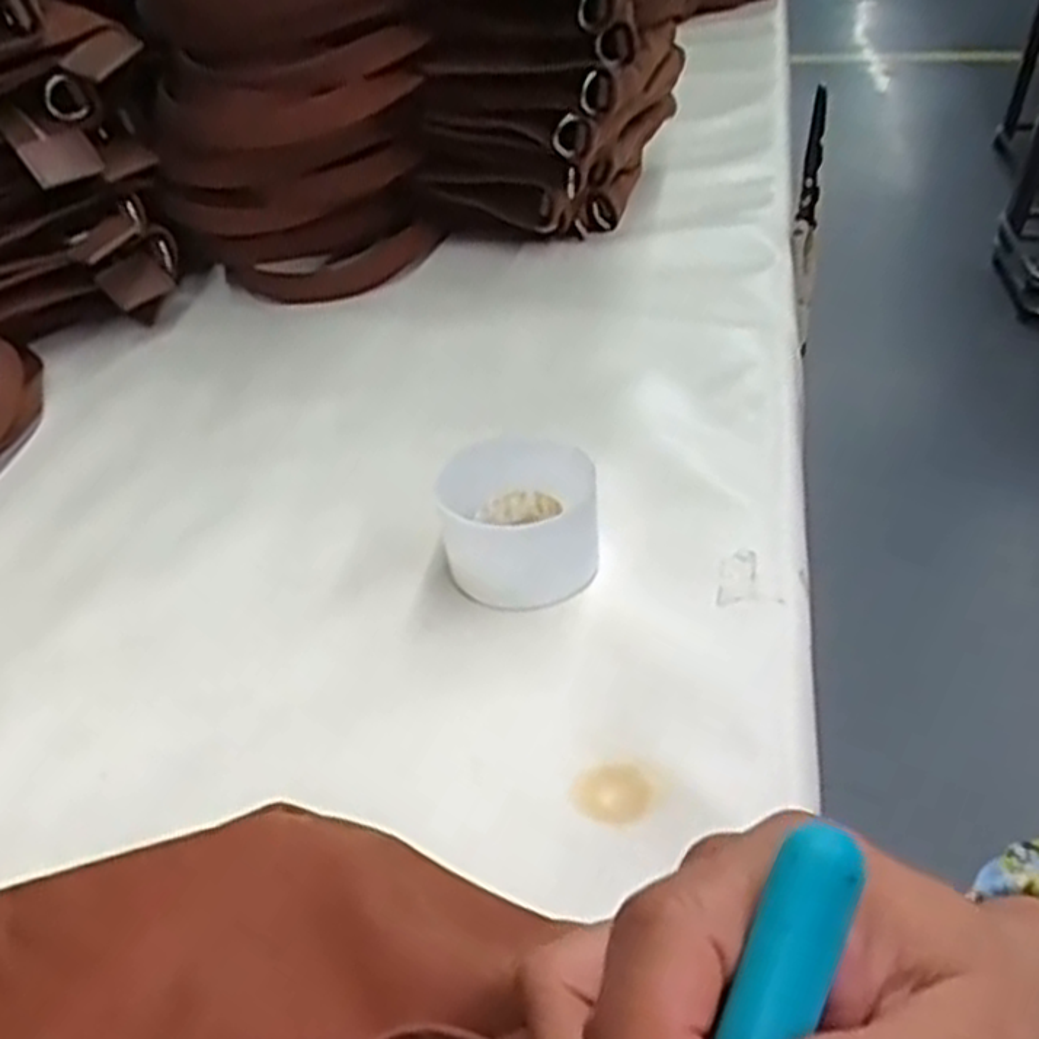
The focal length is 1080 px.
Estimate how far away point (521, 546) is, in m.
0.41
